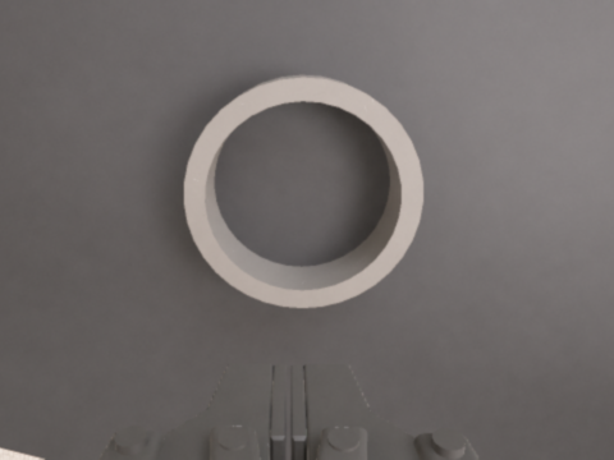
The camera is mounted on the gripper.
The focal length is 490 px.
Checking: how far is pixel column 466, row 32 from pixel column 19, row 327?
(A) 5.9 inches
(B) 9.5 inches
(B)
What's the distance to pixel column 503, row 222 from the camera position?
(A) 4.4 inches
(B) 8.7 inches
(B)
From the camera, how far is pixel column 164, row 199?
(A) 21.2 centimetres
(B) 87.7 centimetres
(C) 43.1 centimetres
(A)
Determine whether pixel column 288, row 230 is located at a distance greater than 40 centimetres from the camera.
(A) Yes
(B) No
(B)
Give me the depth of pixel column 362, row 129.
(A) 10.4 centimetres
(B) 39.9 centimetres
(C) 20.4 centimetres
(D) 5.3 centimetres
(C)
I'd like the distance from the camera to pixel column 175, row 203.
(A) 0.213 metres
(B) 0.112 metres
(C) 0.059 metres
(A)
